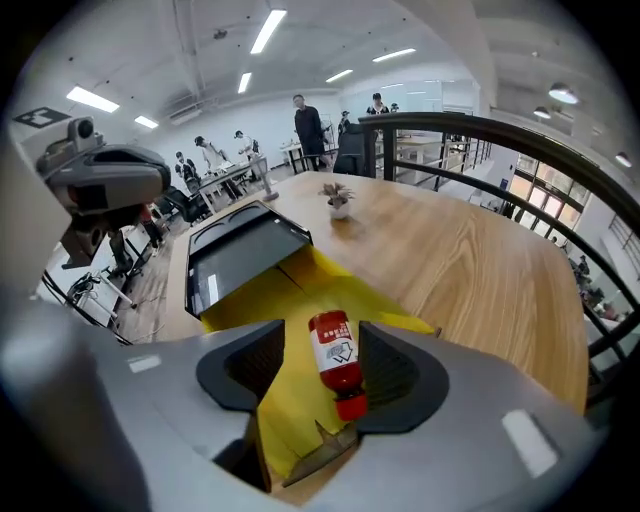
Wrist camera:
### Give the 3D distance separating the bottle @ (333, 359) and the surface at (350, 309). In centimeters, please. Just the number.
8.4

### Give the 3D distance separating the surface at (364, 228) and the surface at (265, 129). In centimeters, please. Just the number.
665.5

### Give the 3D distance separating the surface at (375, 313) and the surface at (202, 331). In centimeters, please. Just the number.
28.9

